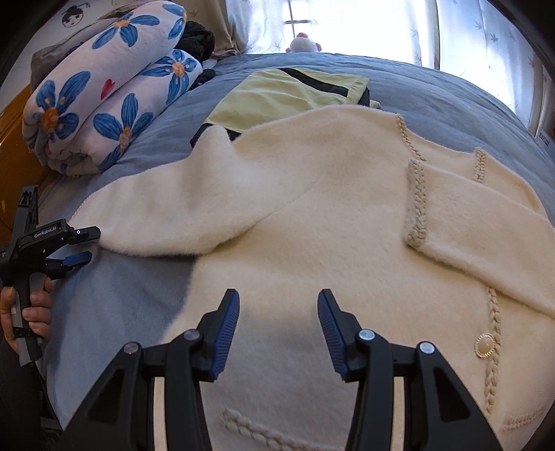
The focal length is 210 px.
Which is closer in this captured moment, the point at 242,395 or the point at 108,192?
the point at 242,395

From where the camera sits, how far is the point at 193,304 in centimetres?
16.2

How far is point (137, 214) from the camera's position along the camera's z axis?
0.788ft

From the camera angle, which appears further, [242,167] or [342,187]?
[242,167]

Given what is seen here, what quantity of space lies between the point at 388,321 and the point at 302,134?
0.771ft

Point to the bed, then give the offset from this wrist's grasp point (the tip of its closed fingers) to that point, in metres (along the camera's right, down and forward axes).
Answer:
[433, 97], offset (0.406, -0.408, 0.222)

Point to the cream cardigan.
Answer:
(312, 214)

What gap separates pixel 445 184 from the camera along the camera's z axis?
0.196m

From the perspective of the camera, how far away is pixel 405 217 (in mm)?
182

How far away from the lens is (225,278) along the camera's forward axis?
172 millimetres

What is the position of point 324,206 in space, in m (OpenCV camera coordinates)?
(0.044, -0.031, 0.199)

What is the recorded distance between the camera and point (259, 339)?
0.143 meters

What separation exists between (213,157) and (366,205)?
178mm

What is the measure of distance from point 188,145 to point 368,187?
31.7 cm

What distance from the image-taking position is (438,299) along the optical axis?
134 millimetres

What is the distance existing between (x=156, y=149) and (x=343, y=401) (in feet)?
1.642

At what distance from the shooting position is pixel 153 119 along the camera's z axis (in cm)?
49.6

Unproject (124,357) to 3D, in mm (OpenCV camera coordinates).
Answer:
(-59, 45, 55)

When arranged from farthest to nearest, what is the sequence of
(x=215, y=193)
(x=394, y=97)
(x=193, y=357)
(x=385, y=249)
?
(x=394, y=97) → (x=215, y=193) → (x=385, y=249) → (x=193, y=357)
